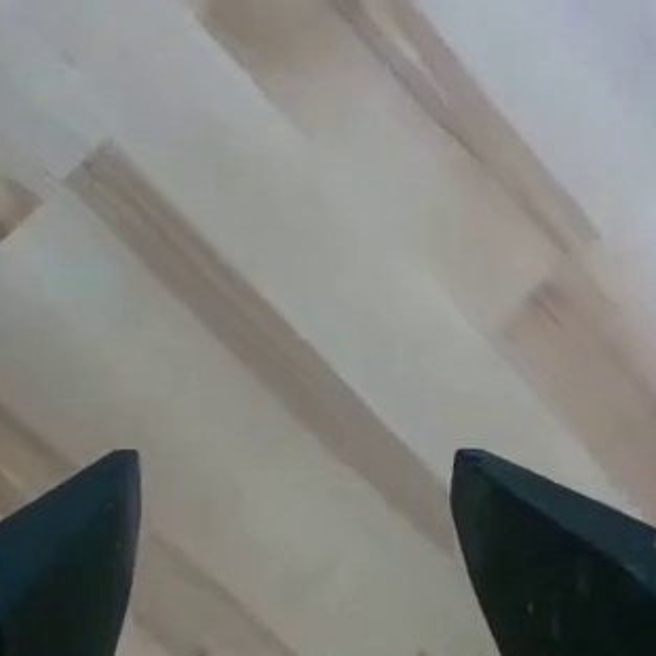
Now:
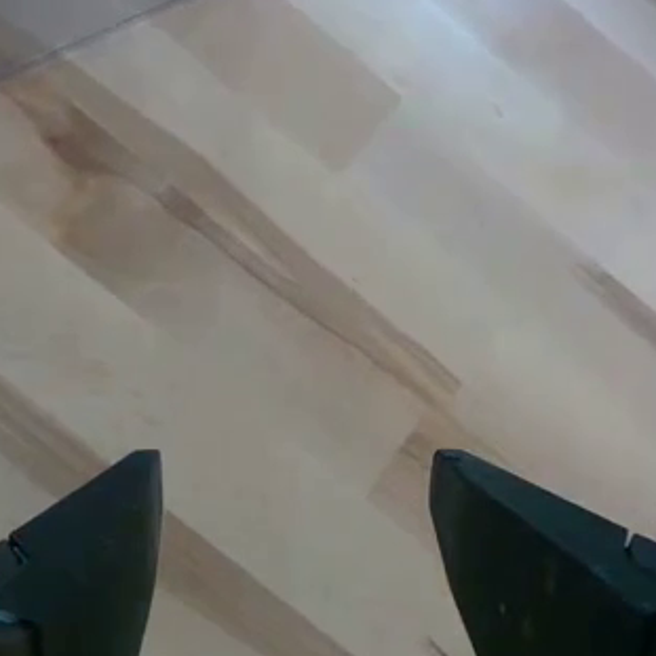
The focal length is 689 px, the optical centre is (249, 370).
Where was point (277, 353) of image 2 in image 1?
[420, 177]
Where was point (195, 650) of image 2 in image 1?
[304, 473]
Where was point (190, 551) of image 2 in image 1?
[307, 370]
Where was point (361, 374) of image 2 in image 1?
[502, 213]
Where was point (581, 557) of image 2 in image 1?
on the gripper
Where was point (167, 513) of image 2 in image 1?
[291, 331]
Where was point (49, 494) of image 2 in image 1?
[172, 295]
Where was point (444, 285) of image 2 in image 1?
[599, 129]
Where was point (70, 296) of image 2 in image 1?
[210, 79]
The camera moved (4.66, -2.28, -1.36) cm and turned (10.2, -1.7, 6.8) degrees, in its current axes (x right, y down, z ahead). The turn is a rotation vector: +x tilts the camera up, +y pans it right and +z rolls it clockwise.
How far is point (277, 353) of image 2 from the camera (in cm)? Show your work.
Match in image 1: (420, 177)
Lens distortion: small
With the camera's turn undone = (420, 177) rotated by (-10.2, 1.7, -6.8) degrees = (419, 284)
Disparity in x = 419 - 277 = 142 px
Pixels from centre = 419 - 249 = 170 px
Depth = (focal length × move right - pixels from centre × move ahead) / disparity = (689 × 4.66 - 170 × (-1.36)) / 142 = (3210.74 - (-231.2)) / 142 = 3441.94 / 142 = 24.2 cm
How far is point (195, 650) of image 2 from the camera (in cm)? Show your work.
Match in image 1: (304, 473)
Lens distortion: small
With the camera's turn undone = (304, 473) rotated by (-10.2, 1.7, -6.8) degrees = (347, 594)
Disparity in x = 347 - 195 = 152 px
Pixels from centre = 347 - 249 = 98 px
Depth = (focal length × move right - pixels from centre × move ahead) / disparity = (689 × 4.66 - 98 × (-1.36)) / 152 = (3210.74 - (-133.28)) / 152 = 3344.02 / 152 = 22.0 cm
